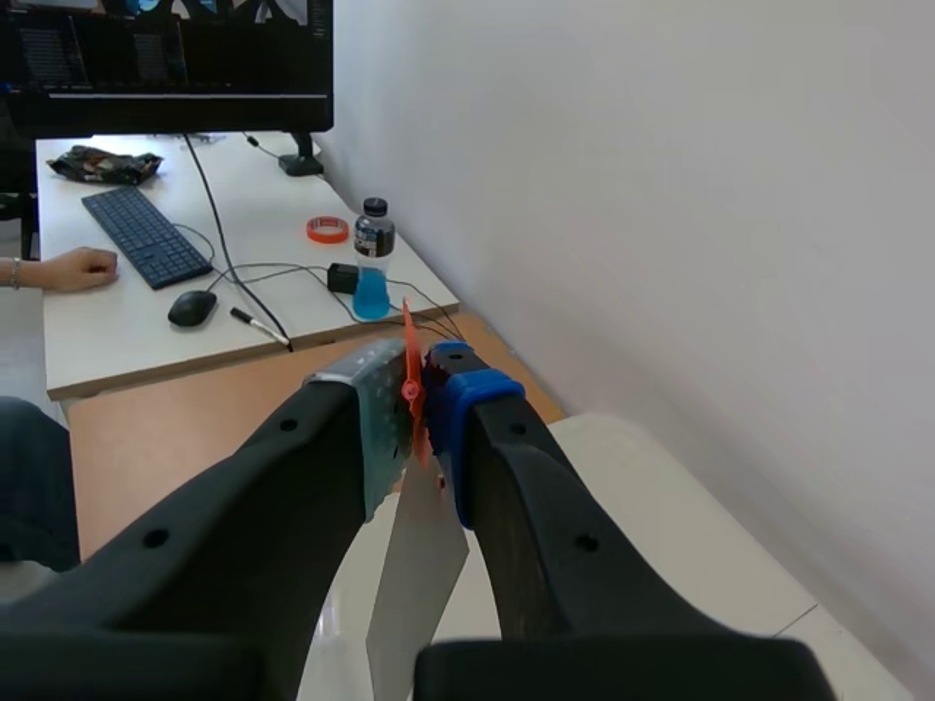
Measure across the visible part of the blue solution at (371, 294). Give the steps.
True span ≈ 9.4 cm
Endpoints: (371, 267), (371, 319)
Span in the image = 319 - 267 = 52 px
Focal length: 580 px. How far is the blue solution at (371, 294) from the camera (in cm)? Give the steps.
Distance = focal length * true span / span in the image = 580 * 9.4 / 52 = 104.8 cm
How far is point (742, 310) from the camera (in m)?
0.645
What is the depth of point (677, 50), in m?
0.637
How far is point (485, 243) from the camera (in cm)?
105.2
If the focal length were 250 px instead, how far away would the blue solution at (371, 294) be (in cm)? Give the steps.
Distance = focal length * true span / span in the image = 250 * 9.4 / 52 = 45.2 cm
